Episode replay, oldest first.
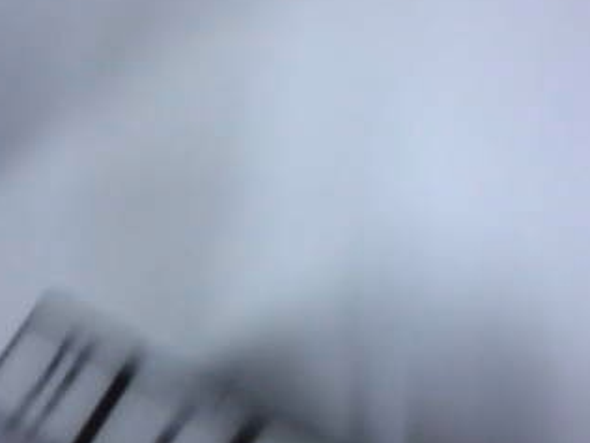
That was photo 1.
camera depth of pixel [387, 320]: 17.2 cm
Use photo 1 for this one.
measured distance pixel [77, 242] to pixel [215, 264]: 3.4 cm
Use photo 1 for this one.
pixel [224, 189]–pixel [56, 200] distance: 4.1 cm
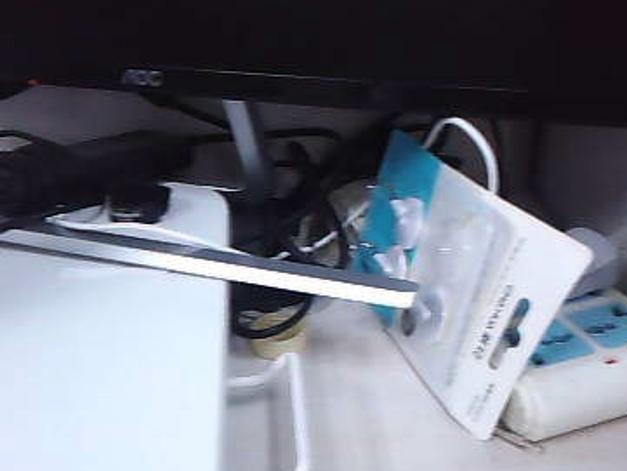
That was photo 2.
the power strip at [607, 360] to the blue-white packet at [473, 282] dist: 7.2 cm
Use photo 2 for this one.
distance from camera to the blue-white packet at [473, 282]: 38.8 cm
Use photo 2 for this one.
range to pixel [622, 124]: 38.1 cm
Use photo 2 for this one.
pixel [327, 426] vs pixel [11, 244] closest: Pixel [327, 426]
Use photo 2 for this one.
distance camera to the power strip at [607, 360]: 37.5 cm
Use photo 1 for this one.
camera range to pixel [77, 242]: 19.1 cm
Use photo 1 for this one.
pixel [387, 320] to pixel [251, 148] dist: 5.2 cm
